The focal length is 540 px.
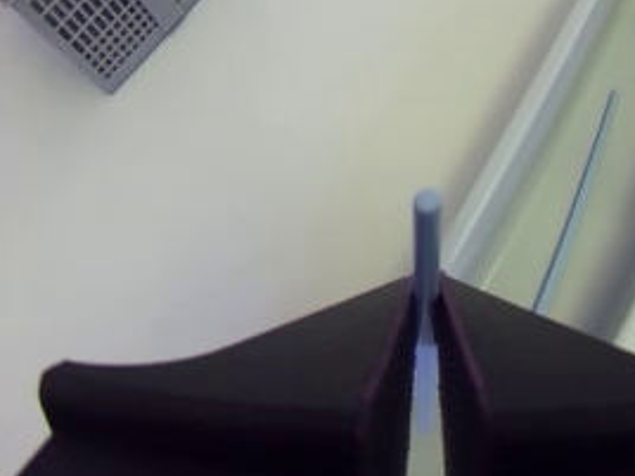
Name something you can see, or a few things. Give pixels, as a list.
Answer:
- thin light-blue plastic straw [425, 233]

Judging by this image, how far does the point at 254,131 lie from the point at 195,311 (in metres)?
0.11

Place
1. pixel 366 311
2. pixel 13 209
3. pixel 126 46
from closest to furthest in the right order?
1. pixel 366 311
2. pixel 126 46
3. pixel 13 209

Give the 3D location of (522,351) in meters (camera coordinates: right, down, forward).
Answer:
(0.024, 0.015, 0.062)

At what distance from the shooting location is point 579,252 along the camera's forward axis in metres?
0.24

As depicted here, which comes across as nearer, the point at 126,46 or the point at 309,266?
the point at 309,266

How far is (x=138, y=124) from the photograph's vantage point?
35.1 centimetres

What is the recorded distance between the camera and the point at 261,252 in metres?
0.30

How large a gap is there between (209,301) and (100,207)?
0.11 metres

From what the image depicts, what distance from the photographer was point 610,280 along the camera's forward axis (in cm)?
23.2

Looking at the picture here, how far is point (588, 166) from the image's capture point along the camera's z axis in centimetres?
24.9

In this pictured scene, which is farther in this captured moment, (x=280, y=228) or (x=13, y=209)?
(x=13, y=209)

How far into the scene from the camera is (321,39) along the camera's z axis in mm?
322

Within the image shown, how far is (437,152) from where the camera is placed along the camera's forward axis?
11.00 inches

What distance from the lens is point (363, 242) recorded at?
28.0 centimetres

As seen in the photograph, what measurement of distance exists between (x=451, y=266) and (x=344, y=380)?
168mm

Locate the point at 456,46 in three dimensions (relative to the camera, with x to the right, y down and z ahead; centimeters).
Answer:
(7.9, -11.2, 29.2)

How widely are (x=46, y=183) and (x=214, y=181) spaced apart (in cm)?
15.0
